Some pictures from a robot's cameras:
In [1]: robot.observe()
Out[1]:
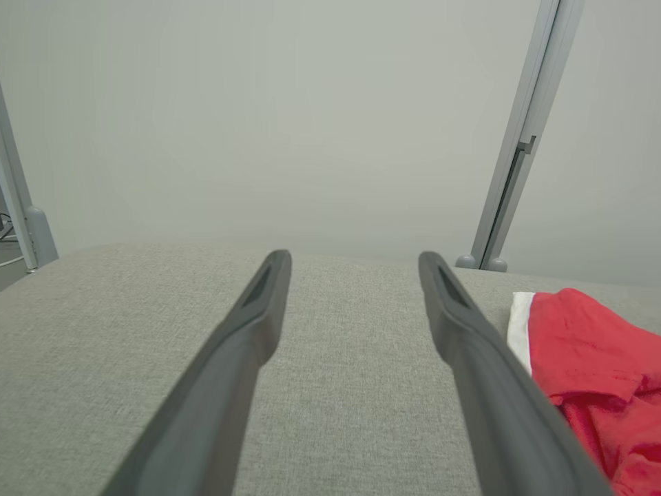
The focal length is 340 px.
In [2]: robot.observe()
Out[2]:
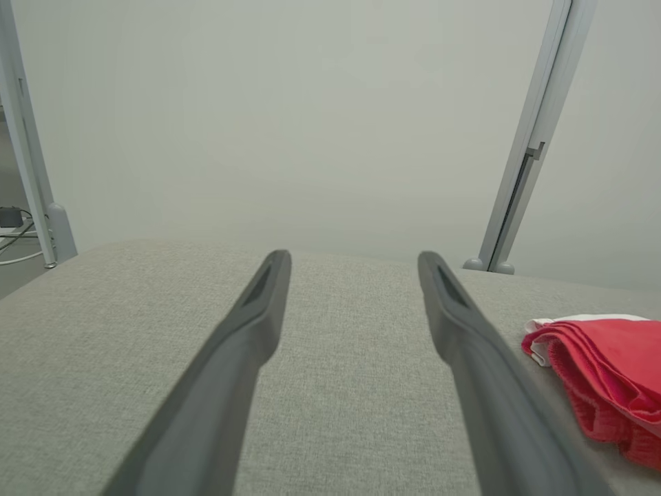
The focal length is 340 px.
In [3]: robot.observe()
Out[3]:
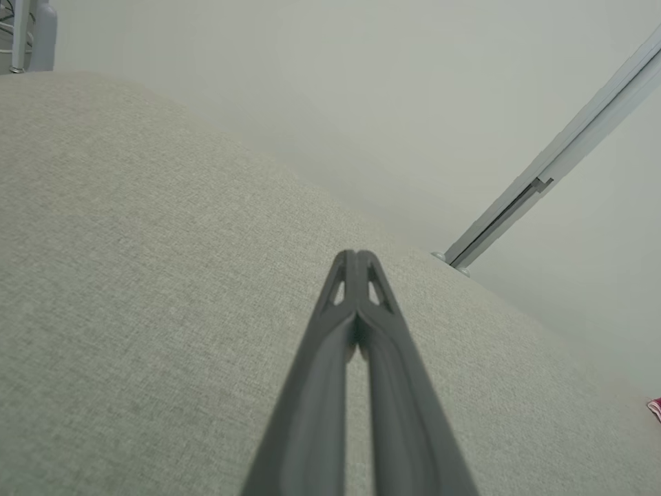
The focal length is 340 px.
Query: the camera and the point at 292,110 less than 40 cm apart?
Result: No.
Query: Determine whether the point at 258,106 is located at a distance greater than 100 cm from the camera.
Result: No.
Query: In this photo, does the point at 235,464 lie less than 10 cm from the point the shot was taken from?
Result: No.
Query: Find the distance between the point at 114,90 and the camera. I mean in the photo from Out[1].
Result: About 66.4 cm.
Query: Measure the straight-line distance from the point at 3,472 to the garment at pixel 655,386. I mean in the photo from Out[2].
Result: Close to 38.8 cm.
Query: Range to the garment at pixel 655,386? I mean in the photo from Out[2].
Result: Close to 19.2 cm.
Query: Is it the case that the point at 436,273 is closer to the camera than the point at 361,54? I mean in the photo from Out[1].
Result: Yes.
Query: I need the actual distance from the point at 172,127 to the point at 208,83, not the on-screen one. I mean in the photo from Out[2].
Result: That's roughly 12.4 cm.
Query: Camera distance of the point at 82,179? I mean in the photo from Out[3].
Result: About 25.4 cm.
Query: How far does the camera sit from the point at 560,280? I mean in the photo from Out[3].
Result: The camera is 72.7 cm from the point at 560,280.
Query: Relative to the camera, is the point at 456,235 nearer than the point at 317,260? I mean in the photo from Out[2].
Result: No.
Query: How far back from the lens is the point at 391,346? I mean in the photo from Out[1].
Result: Around 28.5 cm.
